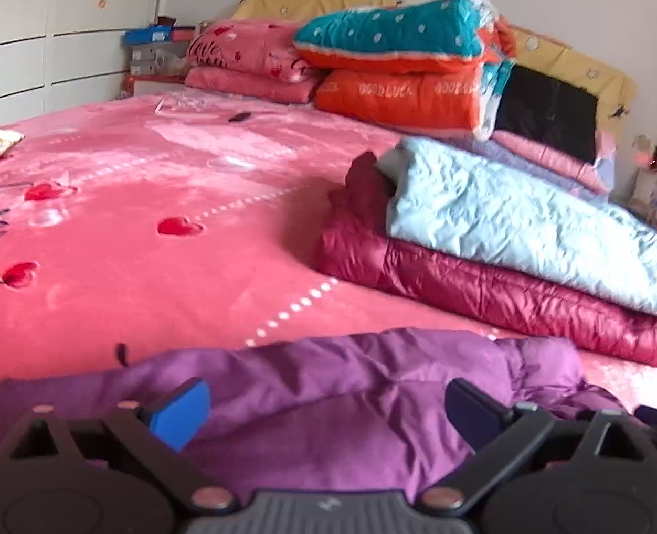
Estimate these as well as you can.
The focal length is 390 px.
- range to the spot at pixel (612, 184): 103.7 cm
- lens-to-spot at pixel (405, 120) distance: 112.9 cm
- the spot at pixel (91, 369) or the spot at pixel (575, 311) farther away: the spot at pixel (575, 311)
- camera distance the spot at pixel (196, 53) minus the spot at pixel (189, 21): -50.3 cm
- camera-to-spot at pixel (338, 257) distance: 40.7 cm
